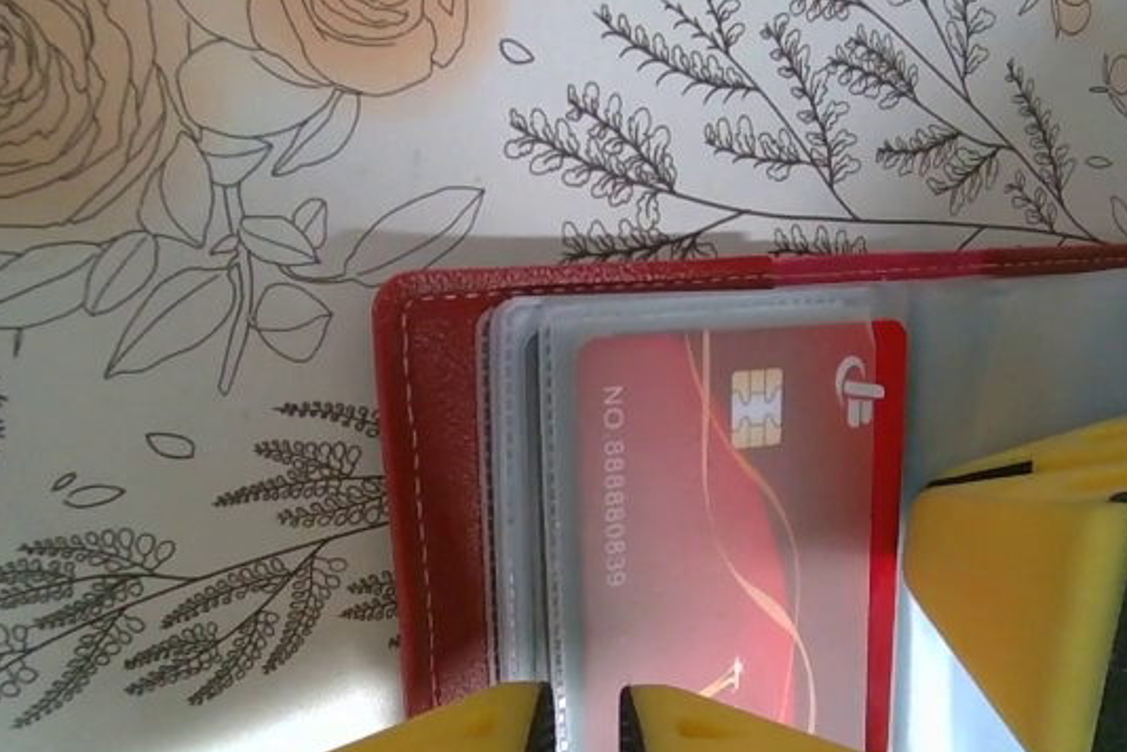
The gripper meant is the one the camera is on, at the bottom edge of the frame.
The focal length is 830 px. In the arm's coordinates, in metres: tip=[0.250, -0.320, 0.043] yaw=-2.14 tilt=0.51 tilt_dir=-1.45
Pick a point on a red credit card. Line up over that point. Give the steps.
Red credit card: pixel (735, 514)
Going straight down, the gripper lands at: (535, 661)
Gap right in the image ~ 0.029 m
Gap up in the image ~ 0.017 m
Image right, in the arm's axes = (cos(yaw), sin(yaw)) = (cos(-2.14), sin(-2.14)) = (-0.539, -0.842)
Image up, in the arm's axes = (-sin(yaw), cos(yaw)) = (0.842, -0.539)
Move = gap right * image right + gap up * image up = 0.029 * (-0.539, -0.842) + 0.017 * (0.842, -0.539) = (-0.001, -0.034) m
New position = tip + move = (0.250, -0.320) + (-0.001, -0.034) = (0.249, -0.354) m
Distance to move = sqrt((-0.001)**2 + (-0.034)**2) = 0.034 m
Lined up before the move (within 0.02 m)? 0.034 >= 0.02, so no
